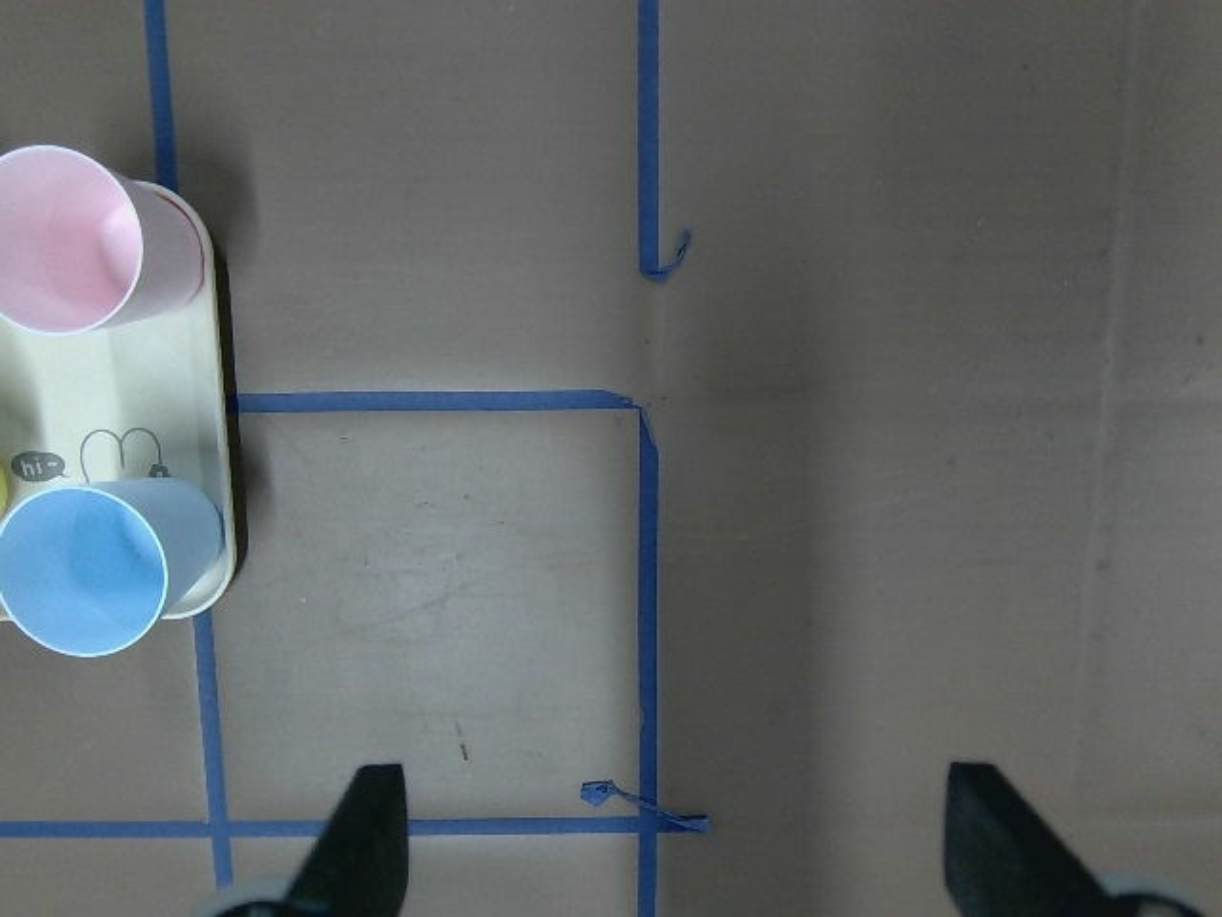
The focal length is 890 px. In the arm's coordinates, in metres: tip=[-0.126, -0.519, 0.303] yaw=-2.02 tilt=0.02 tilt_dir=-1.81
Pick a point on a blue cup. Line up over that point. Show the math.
Blue cup: pixel (100, 554)
Where the gripper would land: (633, 506)
Error right in the picture ≈ -0.270 m
Error up in the picture ≈ -0.016 m
Picture right, in the arm's axes = (cos(yaw), sin(yaw)) = (cos(-2.02), sin(-2.02)) = (-0.434, -0.901)
Picture up, in the arm's axes = (-sin(yaw), cos(yaw)) = (0.901, -0.434)
Move = error right · picture right + error up · picture up = -0.270 · (-0.434, -0.901) + (-0.016) · (0.901, -0.434) = (0.103, 0.250) m
Target = tip + move = (-0.126, -0.519) + (0.103, 0.250) = (-0.023, -0.269) m
Length of the move = √(0.103² + 0.250²) = 0.270 m
Already lined up (within 0.02 m)? 0.270 ≥ 0.02, so no
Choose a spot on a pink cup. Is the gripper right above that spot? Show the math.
Pink cup: pixel (100, 253)
Where the gripper would land: (633, 506)
Error right in the picture ≈ -0.266 m
Error up in the picture ≈ 0.135 m
Picture right, in the arm's axes = (cos(yaw), sin(yaw)) = (cos(-2.02), sin(-2.02)) = (-0.434, -0.901)
Picture up, in the arm's axes = (-sin(yaw), cos(yaw)) = (0.901, -0.434)
Move = error right · picture right + error up · picture up = -0.266 · (-0.434, -0.901) + 0.135 · (0.901, -0.434) = (0.237, 0.181) m
Target = tip + move = (-0.126, -0.519) + (0.237, 0.181) = (0.111, -0.338) m
Length of the move = √(0.237² + 0.181²) = 0.298 m
Lined up (within 0.02 m)? 0.298 ≥ 0.02, so no
